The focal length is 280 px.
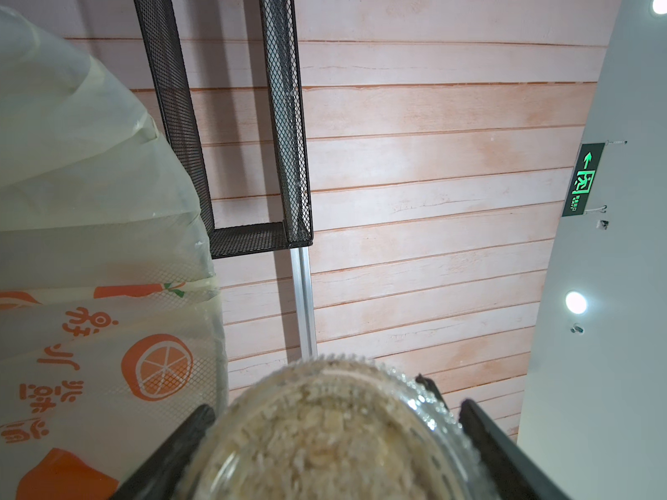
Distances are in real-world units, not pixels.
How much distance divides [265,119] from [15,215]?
1.023 ft

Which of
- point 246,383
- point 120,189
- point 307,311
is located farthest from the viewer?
point 246,383

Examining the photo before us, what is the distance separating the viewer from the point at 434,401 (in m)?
0.075

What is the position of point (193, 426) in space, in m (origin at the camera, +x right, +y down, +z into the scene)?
(-0.041, 0.049, 0.082)

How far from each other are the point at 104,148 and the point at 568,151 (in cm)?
70.3

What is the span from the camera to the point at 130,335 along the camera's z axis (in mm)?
217

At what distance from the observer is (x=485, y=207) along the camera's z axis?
537 mm

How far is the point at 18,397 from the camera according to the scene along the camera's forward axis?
197mm

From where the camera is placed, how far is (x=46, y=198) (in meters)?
0.147

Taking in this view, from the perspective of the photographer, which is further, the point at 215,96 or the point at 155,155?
the point at 215,96

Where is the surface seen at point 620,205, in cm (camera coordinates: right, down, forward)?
(149.6, -21.8, 142.1)

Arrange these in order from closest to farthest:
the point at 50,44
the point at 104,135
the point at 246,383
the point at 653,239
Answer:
the point at 50,44 < the point at 104,135 < the point at 246,383 < the point at 653,239

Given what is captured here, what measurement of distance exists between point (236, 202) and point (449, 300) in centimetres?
45.8

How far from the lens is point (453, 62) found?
416 millimetres

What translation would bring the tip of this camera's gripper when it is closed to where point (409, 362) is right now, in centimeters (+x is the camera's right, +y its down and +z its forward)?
(16.8, 18.5, 52.4)

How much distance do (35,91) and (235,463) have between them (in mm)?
136

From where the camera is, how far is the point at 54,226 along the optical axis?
159mm

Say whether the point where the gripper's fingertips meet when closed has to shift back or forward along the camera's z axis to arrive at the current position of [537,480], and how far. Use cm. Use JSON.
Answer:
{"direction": "back", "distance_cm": 3.5}

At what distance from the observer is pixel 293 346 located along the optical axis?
1.768ft

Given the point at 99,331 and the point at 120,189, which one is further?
the point at 99,331

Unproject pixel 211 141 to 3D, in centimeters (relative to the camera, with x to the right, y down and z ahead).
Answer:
(-17.3, -14.4, 40.5)

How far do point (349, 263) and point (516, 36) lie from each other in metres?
0.413

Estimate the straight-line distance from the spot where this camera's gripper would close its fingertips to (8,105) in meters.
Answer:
0.156

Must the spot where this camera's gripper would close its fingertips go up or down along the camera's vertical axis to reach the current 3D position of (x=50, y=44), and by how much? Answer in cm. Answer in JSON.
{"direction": "up", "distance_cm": 11.6}

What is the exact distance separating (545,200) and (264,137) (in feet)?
1.825

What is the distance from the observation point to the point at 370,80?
41.4cm
